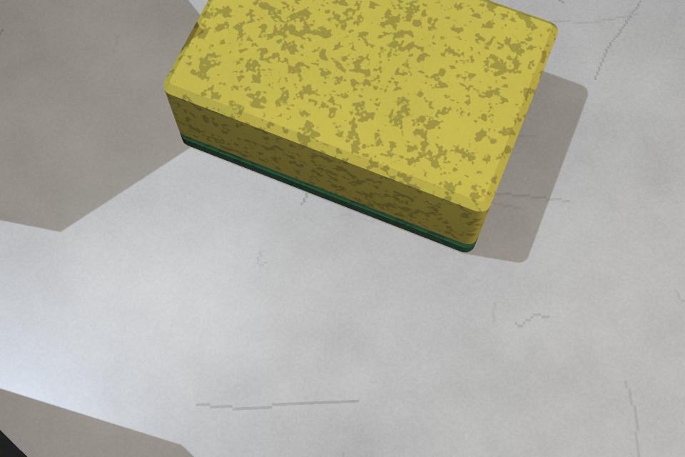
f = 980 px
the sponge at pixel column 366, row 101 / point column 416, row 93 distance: 13 millimeters
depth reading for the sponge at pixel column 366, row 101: 257 millimeters
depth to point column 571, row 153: 290 millimeters
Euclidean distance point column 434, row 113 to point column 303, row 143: 35 millimeters
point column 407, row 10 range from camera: 266 millimeters
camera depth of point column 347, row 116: 255 millimeters
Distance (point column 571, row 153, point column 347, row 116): 75 millimeters
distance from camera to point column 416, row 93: 258 millimeters
